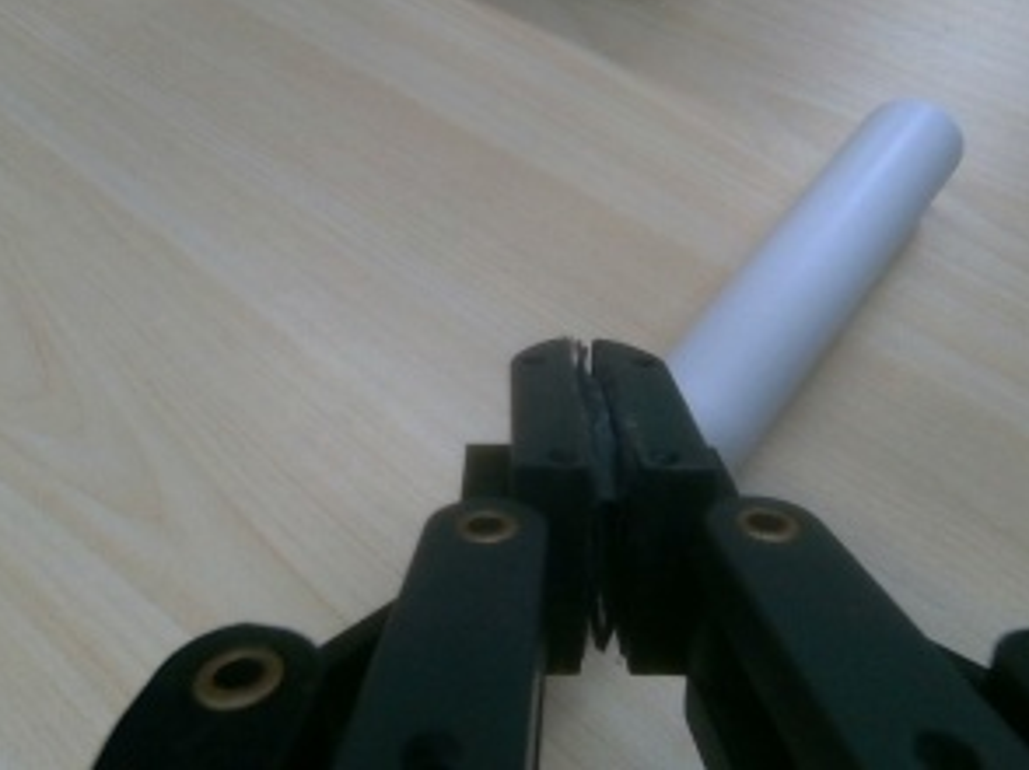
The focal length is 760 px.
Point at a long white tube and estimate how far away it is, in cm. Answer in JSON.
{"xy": [743, 358], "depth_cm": 15.1}
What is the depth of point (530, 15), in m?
0.248
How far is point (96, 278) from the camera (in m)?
0.194
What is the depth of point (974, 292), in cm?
18.4
